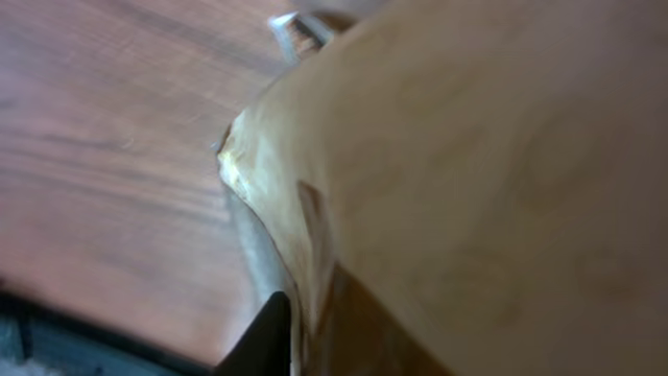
is pixel x=221, y=154 behind pixel x=137, y=274 depth-wise
A: Yes B: No
B: No
In the actual world, pixel x=201, y=305 is how far from pixel x=262, y=34?
A: 13 centimetres B: 23 centimetres
B: 23 centimetres
Next, the distance between pixel x=38, y=267 and pixel x=105, y=222.
A: 11 centimetres B: 5 centimetres C: 7 centimetres D: 16 centimetres
A: 11 centimetres
Which has the larger distance to the camera, pixel x=122, y=191 or pixel x=38, y=267?
A: pixel x=122, y=191 B: pixel x=38, y=267
B: pixel x=38, y=267
Tell me the distance from the viewpoint to pixel x=262, y=34.
A: 18 centimetres B: 33 centimetres
A: 18 centimetres
Where along the depth axis is pixel x=105, y=222, counting from the camera?
A: 14 centimetres B: 27 centimetres
B: 27 centimetres
Work out how far pixel x=201, y=305 is from the camera's viewpoint.
A: 16 centimetres B: 29 centimetres
B: 29 centimetres
